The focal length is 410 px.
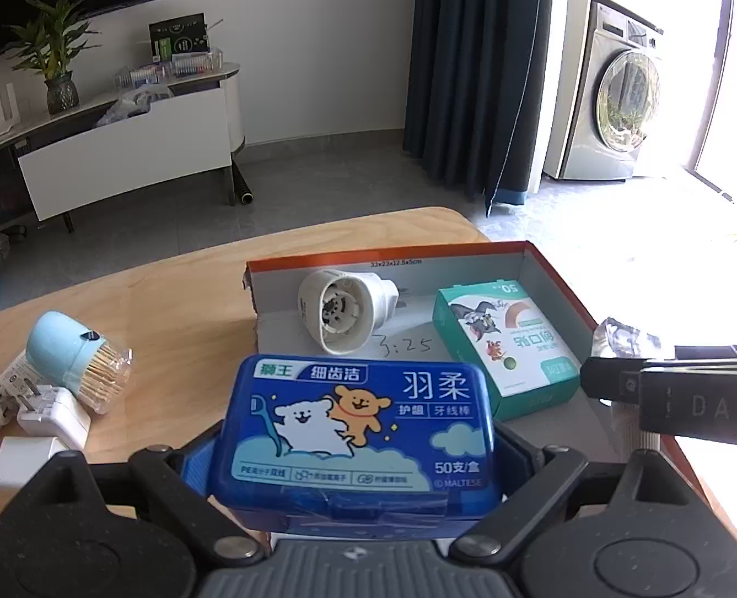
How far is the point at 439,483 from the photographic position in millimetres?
105

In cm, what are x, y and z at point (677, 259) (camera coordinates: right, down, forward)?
(116.2, -17.7, 122.6)

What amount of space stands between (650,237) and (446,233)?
137.3 cm

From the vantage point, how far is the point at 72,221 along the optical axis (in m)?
1.202

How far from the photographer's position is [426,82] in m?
1.341

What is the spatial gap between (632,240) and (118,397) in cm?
155.7

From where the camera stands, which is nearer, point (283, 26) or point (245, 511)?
point (245, 511)

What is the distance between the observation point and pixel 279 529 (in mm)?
112

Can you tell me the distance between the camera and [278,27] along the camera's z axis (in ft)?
4.006

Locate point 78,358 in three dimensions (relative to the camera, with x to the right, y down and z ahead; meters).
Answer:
(-0.177, 0.033, 0.204)

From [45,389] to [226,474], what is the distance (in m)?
0.185

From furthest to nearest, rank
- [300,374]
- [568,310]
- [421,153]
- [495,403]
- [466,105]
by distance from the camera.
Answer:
[421,153], [466,105], [568,310], [495,403], [300,374]

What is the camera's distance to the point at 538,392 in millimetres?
229

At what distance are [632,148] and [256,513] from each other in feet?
7.061

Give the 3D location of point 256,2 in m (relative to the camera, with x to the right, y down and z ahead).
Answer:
(-0.380, -1.050, 1.124)

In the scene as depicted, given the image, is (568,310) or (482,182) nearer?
(568,310)

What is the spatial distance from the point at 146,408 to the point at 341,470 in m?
0.194

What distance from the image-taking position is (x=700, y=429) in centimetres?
7.5

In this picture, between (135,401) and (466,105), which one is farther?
(466,105)

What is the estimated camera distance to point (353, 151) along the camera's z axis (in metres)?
1.624

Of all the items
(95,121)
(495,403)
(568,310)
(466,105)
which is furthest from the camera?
(466,105)

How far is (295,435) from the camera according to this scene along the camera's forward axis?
0.116 metres

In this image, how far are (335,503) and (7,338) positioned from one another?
0.382 meters
